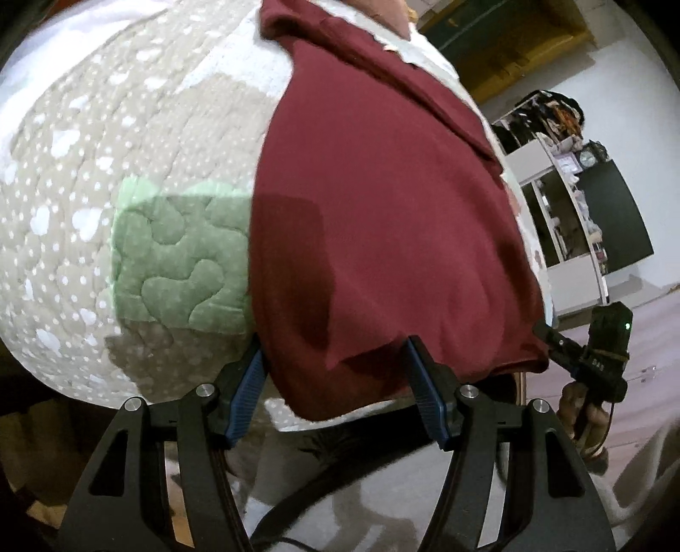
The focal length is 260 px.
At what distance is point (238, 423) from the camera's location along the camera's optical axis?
68 millimetres

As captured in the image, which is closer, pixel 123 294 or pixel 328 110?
pixel 123 294

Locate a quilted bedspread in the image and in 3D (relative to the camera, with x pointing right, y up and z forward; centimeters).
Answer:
[128, 178], at (-9.3, 4.4, 8.3)

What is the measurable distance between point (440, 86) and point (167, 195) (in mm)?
423

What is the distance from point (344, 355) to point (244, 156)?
4.54 inches

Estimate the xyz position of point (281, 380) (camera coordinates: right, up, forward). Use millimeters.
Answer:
(-24, -45, 107)

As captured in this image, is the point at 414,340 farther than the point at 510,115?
No

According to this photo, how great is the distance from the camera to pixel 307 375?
0.109 meters

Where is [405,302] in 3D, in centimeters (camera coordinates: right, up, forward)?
(4.1, -1.4, 15.0)

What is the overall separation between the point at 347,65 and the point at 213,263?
242 millimetres

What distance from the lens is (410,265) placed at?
16.0cm

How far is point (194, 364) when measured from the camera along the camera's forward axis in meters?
0.096

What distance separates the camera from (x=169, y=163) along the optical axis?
9.8cm

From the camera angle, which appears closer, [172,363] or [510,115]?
[172,363]

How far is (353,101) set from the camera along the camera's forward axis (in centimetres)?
18.3

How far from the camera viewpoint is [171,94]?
103mm

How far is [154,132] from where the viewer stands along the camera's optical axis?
9.4 centimetres

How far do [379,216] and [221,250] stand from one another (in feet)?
0.314
